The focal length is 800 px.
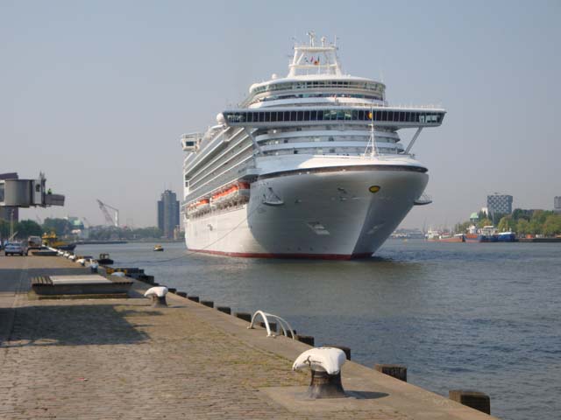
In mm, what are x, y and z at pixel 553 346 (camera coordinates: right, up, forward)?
(8211, -4125, 24031)

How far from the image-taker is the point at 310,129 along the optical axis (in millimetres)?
67062

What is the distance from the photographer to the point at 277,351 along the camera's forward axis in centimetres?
1571

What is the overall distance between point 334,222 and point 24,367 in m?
51.1

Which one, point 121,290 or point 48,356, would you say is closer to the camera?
point 48,356

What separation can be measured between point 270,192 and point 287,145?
4.67 m

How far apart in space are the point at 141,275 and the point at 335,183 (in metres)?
18.4

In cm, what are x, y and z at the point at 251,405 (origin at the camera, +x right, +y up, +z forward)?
(-39, -263, 1074)

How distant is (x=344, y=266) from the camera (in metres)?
61.0

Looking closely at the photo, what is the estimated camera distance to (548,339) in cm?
2555

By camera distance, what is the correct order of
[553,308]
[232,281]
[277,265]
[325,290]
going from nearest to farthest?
1. [553,308]
2. [325,290]
3. [232,281]
4. [277,265]

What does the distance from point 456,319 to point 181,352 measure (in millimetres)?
17897

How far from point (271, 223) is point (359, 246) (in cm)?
781

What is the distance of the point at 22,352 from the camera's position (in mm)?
15289

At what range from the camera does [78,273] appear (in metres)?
43.8

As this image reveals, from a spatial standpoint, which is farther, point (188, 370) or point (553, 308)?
point (553, 308)

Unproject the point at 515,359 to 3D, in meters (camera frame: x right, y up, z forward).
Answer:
(6.41, -4.07, 21.77)

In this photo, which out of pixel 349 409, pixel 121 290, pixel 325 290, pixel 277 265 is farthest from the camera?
pixel 277 265

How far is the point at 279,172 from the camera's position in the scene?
63781 millimetres

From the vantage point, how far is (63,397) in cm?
1111

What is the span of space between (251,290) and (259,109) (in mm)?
26297

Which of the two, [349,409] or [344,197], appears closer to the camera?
[349,409]

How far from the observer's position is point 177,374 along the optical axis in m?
13.0
